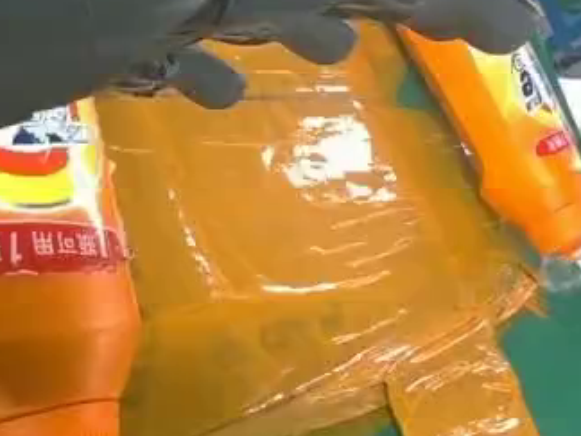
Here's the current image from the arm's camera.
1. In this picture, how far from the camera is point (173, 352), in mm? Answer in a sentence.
Point (173, 352) has a depth from the camera of 313 millimetres.
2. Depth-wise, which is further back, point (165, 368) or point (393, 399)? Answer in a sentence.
Given point (165, 368) and point (393, 399), the farther one from the lens is point (393, 399).
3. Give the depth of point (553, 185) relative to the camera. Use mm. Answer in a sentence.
Relative to the camera, point (553, 185) sits at a depth of 522 millimetres.
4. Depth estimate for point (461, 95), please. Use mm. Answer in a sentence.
The scene depth at point (461, 95) is 536 millimetres.
